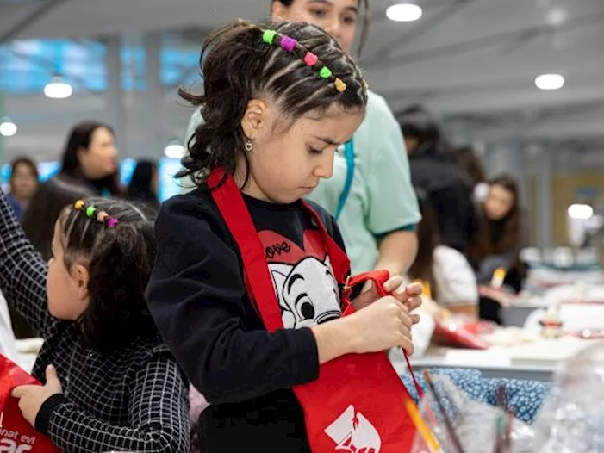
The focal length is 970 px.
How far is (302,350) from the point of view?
3.60 ft

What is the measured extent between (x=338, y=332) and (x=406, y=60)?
9382 millimetres

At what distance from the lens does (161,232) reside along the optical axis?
1182 millimetres

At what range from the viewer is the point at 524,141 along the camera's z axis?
16990 millimetres

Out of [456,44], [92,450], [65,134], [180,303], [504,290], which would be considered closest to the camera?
[180,303]

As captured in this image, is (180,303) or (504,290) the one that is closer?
(180,303)

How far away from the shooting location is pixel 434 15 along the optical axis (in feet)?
28.1

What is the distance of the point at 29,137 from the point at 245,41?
14336 millimetres

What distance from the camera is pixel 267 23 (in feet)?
4.32

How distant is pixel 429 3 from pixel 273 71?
23.8ft

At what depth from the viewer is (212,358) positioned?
1.10 metres

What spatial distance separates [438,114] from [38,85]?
5407 mm

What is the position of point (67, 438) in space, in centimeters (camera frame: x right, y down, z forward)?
(-35, 31, 143)

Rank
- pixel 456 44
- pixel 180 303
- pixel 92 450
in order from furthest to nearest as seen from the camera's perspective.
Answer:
pixel 456 44 → pixel 92 450 → pixel 180 303

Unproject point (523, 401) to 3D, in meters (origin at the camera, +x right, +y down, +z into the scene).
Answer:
(0.37, 0.29, 1.60)

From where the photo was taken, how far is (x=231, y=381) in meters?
1.10

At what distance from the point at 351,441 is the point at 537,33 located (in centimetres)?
857

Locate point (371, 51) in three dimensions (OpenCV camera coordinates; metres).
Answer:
(0.71, -1.79, 9.91)

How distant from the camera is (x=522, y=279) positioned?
6240mm

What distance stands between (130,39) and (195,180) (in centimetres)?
856

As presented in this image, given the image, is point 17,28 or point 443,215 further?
point 17,28

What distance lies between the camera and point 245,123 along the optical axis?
1252 mm

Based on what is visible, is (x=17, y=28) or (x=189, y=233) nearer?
(x=189, y=233)
